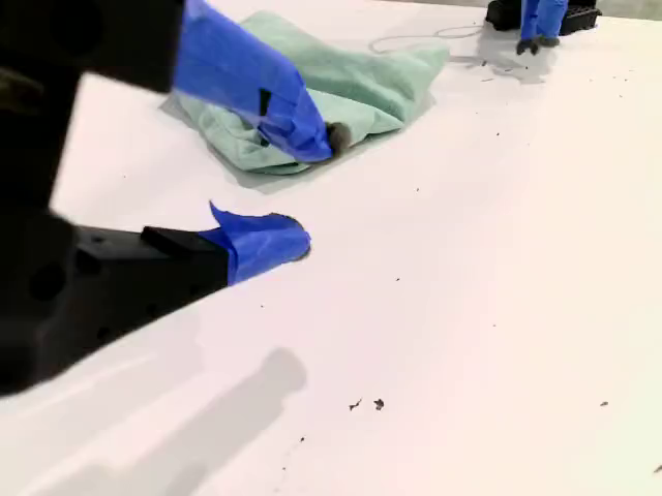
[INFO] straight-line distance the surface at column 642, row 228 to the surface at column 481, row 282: 8.9 centimetres
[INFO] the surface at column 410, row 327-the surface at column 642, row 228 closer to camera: the surface at column 410, row 327
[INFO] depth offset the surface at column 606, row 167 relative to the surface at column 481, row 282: 7.5 centimetres
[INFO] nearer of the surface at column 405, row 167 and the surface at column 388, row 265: the surface at column 388, row 265
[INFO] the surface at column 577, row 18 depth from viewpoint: 52.1 centimetres
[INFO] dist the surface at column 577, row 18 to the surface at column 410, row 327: 53.4 centimetres
